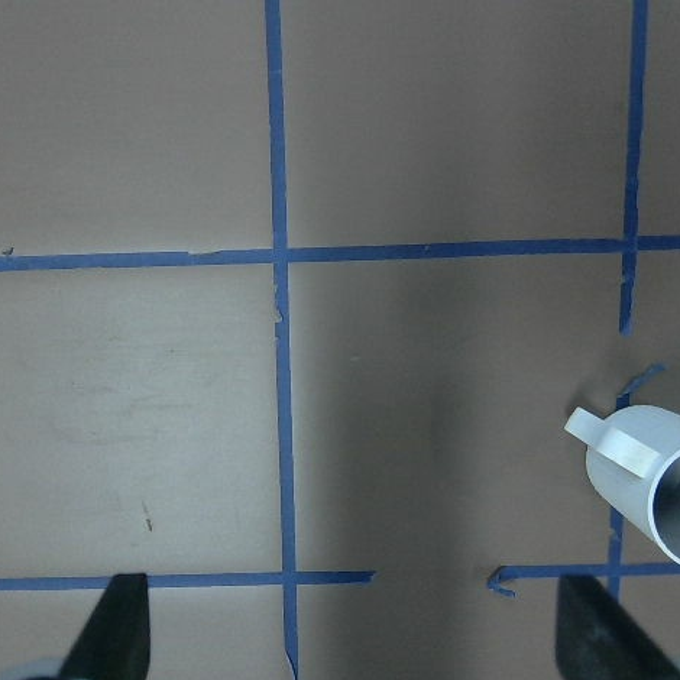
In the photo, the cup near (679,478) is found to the right of the gripper.
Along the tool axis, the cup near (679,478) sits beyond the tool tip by 0.310 meters.
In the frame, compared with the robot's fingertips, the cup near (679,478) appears higher.
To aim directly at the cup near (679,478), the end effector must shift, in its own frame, down.
